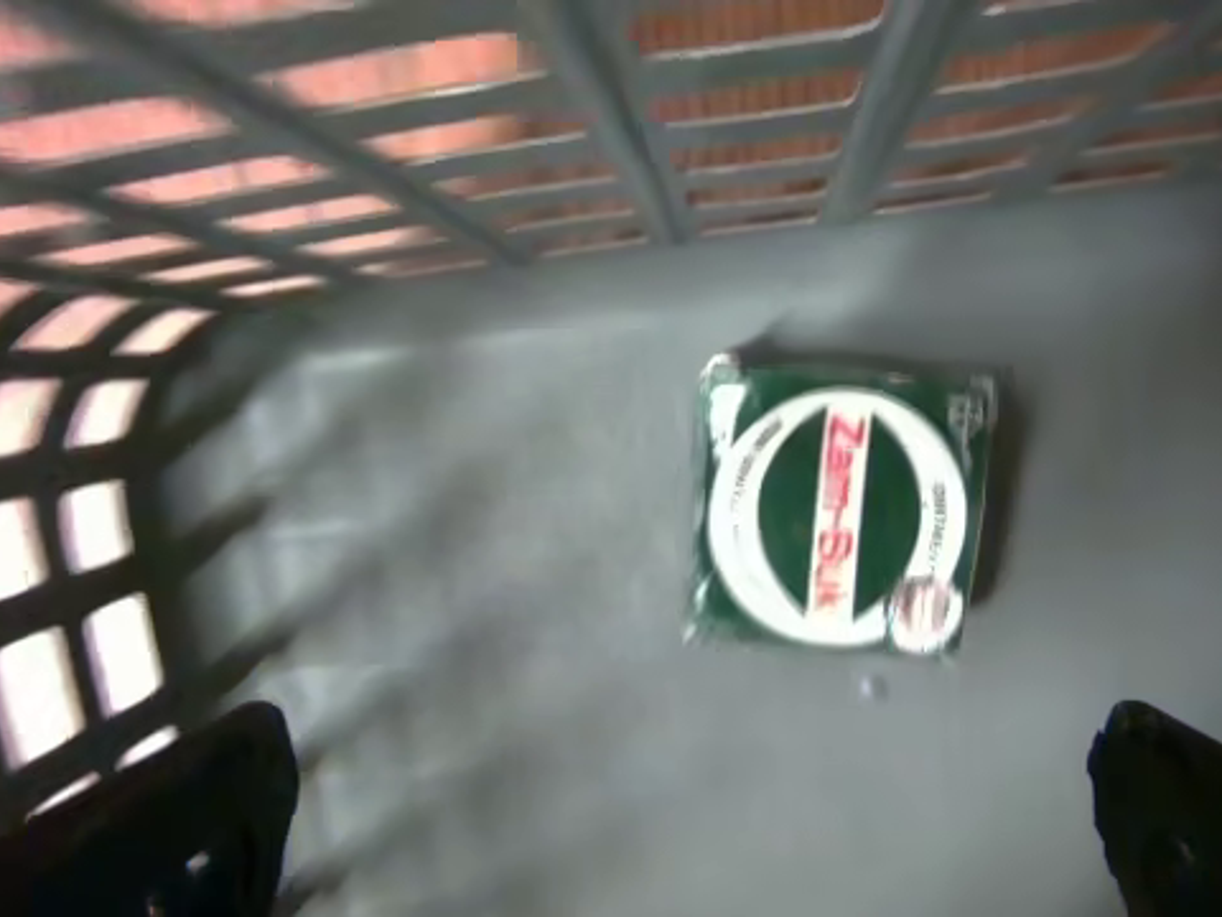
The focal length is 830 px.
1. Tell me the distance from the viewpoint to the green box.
17.6 cm.
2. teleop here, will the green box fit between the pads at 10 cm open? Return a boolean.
True
